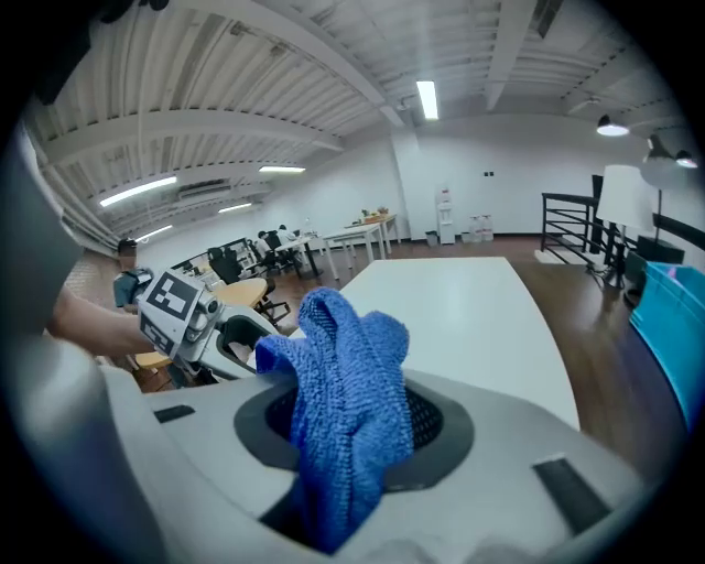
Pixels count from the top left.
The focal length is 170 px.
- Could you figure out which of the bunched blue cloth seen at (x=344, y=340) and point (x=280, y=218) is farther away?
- Point (x=280, y=218).
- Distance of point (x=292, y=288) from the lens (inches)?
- 121.9in.
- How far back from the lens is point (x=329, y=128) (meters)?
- 3.011m.
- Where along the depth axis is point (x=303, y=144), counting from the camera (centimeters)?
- 337.8cm.
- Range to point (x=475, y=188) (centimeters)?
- 279.9cm.
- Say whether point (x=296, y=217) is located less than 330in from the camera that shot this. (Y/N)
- Y.
